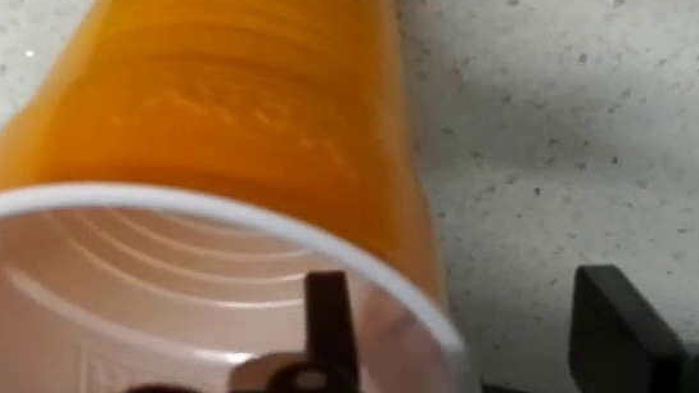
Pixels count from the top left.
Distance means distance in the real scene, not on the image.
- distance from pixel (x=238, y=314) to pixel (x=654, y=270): 15.5 cm
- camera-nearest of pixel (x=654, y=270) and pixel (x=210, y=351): pixel (x=210, y=351)
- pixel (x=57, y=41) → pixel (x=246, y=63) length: 12.2 cm
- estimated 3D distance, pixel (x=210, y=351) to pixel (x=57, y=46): 10.3 cm
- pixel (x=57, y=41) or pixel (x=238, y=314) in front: pixel (x=238, y=314)
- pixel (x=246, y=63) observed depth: 14.2 cm
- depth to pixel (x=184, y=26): 15.0 cm
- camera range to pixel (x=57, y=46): 24.6 cm
